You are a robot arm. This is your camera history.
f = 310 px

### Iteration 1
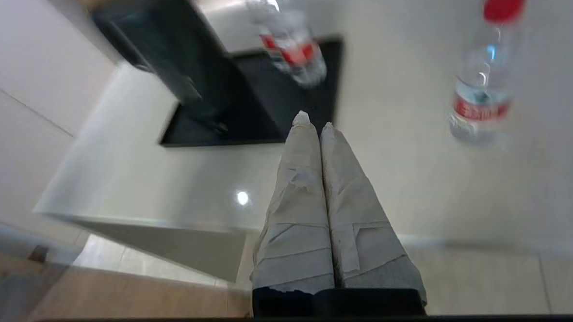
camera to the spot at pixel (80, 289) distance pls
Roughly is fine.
About 1582 millimeters.
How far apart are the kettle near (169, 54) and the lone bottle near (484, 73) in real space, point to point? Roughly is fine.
About 445 millimeters.
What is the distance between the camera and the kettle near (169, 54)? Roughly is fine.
About 504 millimeters.
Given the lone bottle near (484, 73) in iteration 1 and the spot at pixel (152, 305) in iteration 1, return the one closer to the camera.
The lone bottle near (484, 73) in iteration 1.

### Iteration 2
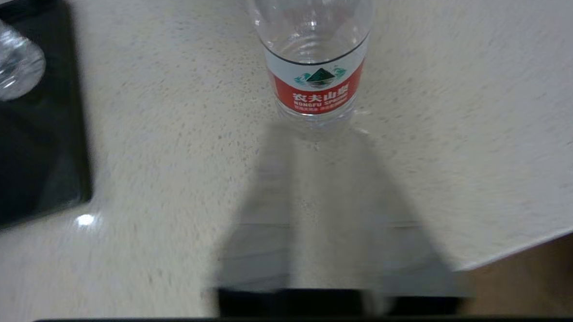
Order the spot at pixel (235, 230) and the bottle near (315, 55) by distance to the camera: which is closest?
The bottle near (315, 55).
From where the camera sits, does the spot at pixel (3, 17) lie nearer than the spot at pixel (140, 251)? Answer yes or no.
No.
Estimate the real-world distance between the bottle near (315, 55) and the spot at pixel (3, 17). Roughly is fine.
About 379 millimeters.

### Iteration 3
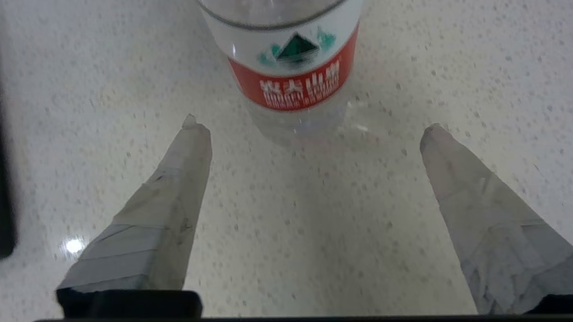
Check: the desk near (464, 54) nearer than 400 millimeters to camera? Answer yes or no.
Yes.
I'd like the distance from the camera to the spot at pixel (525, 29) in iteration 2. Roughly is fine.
About 271 millimeters.
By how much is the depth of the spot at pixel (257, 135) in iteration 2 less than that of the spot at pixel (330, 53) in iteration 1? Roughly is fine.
335 millimeters.
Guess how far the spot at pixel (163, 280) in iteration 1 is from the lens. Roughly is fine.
About 1436 millimeters.
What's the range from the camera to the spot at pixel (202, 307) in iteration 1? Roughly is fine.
About 1312 millimeters.
